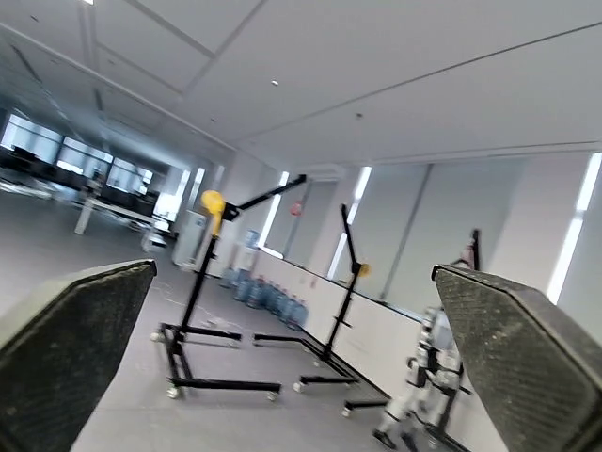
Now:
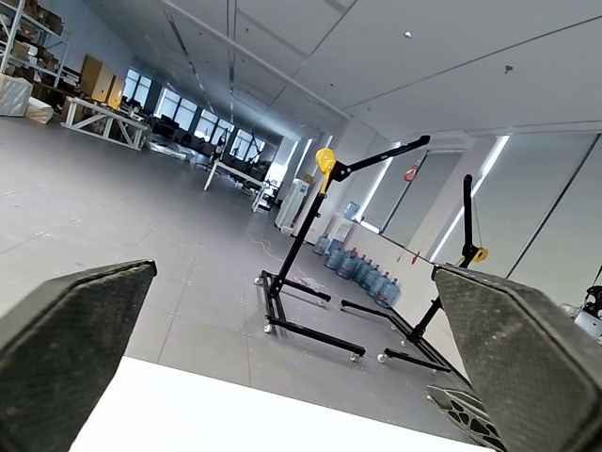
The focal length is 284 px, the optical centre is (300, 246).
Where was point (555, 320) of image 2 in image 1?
on the gripper
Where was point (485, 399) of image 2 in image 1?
on the gripper
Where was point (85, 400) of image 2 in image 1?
on the gripper
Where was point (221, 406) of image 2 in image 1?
out of view
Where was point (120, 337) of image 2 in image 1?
on the gripper
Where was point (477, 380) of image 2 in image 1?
on the gripper
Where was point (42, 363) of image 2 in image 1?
on the gripper
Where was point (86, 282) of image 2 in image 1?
on the gripper
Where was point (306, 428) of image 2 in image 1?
out of view
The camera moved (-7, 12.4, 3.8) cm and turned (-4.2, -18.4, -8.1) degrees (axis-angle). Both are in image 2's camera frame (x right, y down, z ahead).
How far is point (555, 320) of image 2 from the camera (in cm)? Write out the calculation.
Same point in image 1: it moves with the camera, so can't triangulate
Depth by eye: about 5.8 cm
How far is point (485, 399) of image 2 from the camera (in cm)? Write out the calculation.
Same point in image 1: it moves with the camera, so can't triangulate
Depth by eye: about 7.1 cm
